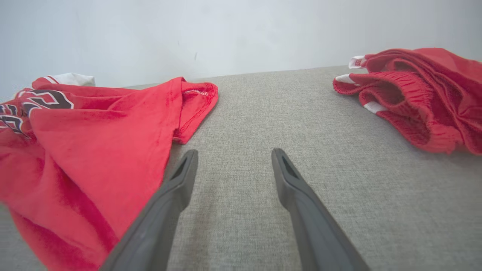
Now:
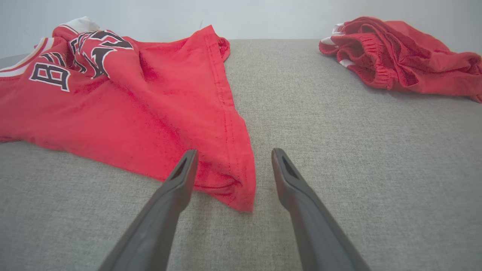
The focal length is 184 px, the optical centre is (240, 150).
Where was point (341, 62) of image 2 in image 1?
[366, 106]
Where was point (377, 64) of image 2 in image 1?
[431, 121]
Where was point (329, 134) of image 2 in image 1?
[378, 257]
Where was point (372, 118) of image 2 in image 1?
[438, 213]
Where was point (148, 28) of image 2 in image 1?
[140, 66]
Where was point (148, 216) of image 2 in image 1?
on the gripper
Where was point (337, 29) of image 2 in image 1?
[355, 63]
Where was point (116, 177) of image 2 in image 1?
out of view
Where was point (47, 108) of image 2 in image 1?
out of view
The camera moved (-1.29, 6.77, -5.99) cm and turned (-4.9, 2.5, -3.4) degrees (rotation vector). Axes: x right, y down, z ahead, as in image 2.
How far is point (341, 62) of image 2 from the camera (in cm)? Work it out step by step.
In image 1: (366, 106)
Lens distortion: small
Without the rotation = (366, 106) rotated by (4.9, -2.5, 3.4) degrees = (360, 98)
Disparity in y = 98 − 62 = 36 px
Pixels from centre = 98 − 150 = -52 px
Depth = (focal length × move down − pixels from centre × move ahead) / disparity = (184 × 6.77 − (-52) × (-5.99)) / 36 = (1245.68 − 311.48) / 36 = 934.2 / 36 = 26.0 cm
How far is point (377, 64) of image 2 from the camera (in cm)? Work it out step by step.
In image 1: (431, 121)
Lens distortion: too large to triangulate
Estimated depth ≈ 18.8 cm
